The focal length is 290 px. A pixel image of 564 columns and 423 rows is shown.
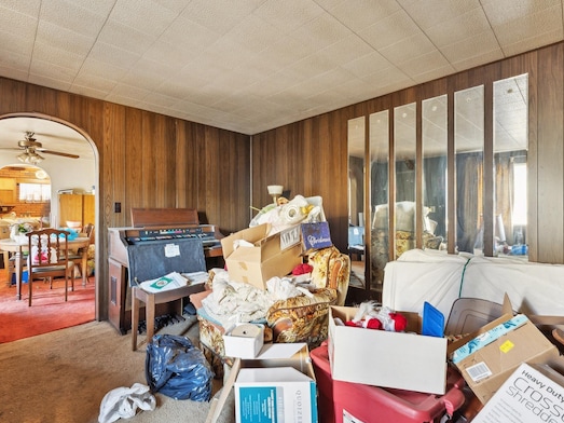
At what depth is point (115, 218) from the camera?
3125mm

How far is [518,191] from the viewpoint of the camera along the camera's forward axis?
7.88ft

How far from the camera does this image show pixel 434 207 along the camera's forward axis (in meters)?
2.81

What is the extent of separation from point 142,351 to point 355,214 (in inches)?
99.5

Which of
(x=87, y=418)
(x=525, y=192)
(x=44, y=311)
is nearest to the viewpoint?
(x=87, y=418)

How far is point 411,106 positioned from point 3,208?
9437 mm

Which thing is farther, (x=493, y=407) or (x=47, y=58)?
(x=47, y=58)

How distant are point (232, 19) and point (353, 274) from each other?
2.73m

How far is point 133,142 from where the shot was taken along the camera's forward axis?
3236mm

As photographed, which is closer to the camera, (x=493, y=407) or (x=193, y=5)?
(x=493, y=407)

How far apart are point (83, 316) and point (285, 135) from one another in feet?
10.9

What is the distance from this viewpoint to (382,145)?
3.18 m

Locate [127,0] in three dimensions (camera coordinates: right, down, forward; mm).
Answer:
(-887, -1207, 1616)

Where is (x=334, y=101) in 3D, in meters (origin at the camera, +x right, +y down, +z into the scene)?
(0.58, -1.23, 3.29)

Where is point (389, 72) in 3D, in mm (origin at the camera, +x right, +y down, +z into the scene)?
(949, -1230, 2628)

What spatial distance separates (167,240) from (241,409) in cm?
209

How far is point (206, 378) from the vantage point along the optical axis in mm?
1793

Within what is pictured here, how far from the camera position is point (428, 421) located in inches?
41.6

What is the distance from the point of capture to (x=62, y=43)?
6.59 ft

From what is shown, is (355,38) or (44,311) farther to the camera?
(44,311)

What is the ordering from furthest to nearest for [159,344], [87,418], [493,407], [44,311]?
[44,311]
[159,344]
[87,418]
[493,407]

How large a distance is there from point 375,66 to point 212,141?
236 centimetres

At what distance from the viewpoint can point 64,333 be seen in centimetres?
266
